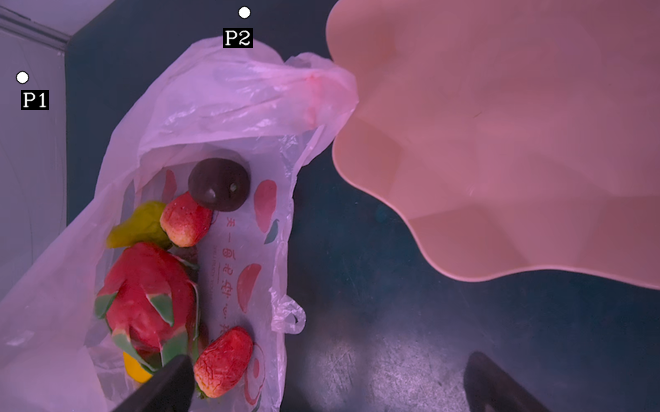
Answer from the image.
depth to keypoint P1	57.5 cm
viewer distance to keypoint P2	35.1 cm
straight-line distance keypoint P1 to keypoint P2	58.3 cm
